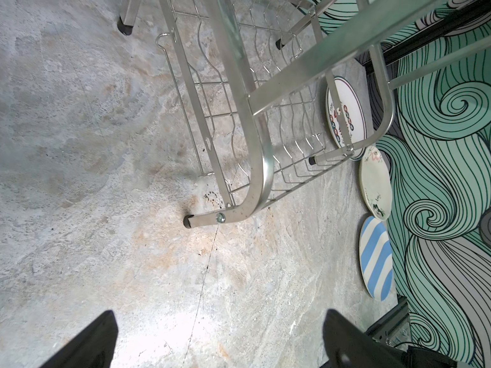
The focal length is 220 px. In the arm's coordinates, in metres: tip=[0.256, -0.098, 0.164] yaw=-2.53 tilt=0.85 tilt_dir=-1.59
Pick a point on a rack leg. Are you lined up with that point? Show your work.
Rack leg: pixel (129, 12)
Where the gripper would land, going straight down: (132, 274)
Gap right in the image ≈ -0.028 m
Gap up in the image ≈ 0.256 m
Image right, in the arm's axes = (cos(yaw), sin(yaw)) = (cos(-2.53), sin(-2.53)) = (-0.819, -0.574)
Image up, in the arm's axes = (-sin(yaw), cos(yaw)) = (0.574, -0.819)
Move = gap right × image right + gap up × image up = -0.028 × (-0.819, -0.574) + 0.256 × (0.574, -0.819) = (0.170, -0.194) m
Goal = tip + move = (0.256, -0.098) + (0.170, -0.194) = (0.426, -0.292) m
Length of the move = √(0.170² + (-0.194)²) = 0.258 m
Lined up (within 0.02 m)? 0.258 ≥ 0.02, so no
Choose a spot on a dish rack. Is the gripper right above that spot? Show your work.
Dish rack: pixel (282, 141)
Where the gripper would land, going straight down: (132, 274)
Gap right in the image ≈ 0.254 m
Gap up in the image ≈ 0.203 m
Image right, in the arm's axes = (cos(yaw), sin(yaw)) = (cos(-2.53), sin(-2.53)) = (-0.819, -0.574)
Image up, in the arm's axes = (-sin(yaw), cos(yaw)) = (0.574, -0.819)
Move = gap right × image right + gap up × image up = 0.254 × (-0.819, -0.574) + 0.203 × (0.574, -0.819) = (-0.092, -0.312) m
Goal = tip + move = (0.256, -0.098) + (-0.092, -0.312) = (0.164, -0.410) m
Length of the move = √((-0.092)² + (-0.312)²) = 0.325 m
Lined up (within 0.02 m)? 0.325 ≥ 0.02, so no
